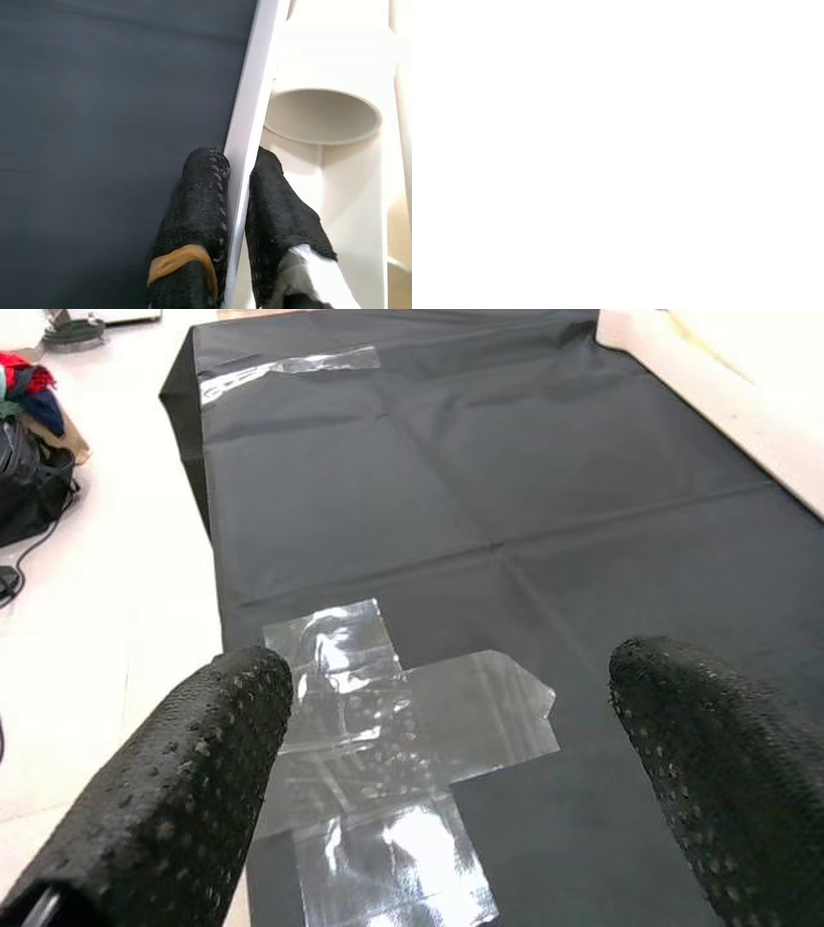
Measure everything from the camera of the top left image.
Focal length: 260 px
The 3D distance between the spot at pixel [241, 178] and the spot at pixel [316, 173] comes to 4.3 inches.
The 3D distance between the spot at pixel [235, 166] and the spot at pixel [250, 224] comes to 0.8 inches.
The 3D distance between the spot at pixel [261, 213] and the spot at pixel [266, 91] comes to 1.6 inches.
